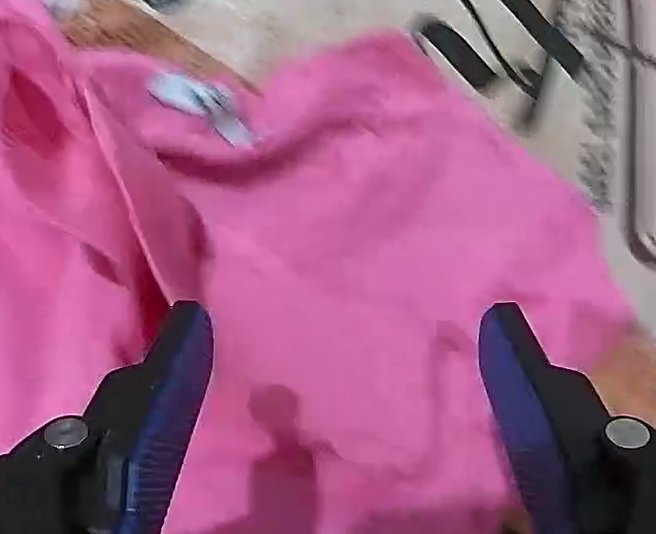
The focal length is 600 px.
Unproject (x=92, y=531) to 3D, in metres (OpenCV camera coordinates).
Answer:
(-0.031, 0.036, 0.070)

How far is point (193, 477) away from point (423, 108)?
15.8 cm

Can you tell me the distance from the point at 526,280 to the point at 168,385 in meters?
0.151

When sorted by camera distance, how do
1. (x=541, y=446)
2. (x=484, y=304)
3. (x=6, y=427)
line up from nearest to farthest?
(x=541, y=446) < (x=6, y=427) < (x=484, y=304)

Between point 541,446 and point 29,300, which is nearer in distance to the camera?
point 541,446

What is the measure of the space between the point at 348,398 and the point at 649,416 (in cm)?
10.3

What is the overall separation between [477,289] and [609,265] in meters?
0.055

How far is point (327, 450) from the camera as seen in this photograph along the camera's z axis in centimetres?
17.6

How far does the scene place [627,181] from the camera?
0.227 metres

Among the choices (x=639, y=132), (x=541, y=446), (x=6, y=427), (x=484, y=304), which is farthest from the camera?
(x=639, y=132)

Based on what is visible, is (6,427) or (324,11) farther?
(324,11)

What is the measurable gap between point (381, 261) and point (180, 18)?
0.128 m

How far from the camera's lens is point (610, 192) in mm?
227

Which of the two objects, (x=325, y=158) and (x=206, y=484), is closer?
(x=206, y=484)

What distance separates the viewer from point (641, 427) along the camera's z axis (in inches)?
3.10

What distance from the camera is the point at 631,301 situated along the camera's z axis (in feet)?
0.669

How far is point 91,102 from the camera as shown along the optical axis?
19.8 centimetres

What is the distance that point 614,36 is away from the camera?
9.98 inches

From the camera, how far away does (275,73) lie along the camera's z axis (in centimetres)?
21.8

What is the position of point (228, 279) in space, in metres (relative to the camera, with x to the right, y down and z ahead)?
(-0.033, 0.004, 0.201)

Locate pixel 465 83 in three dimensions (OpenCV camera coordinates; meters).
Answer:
(0.059, -0.077, 0.242)

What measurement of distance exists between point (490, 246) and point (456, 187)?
0.026 m

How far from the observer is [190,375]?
0.108m
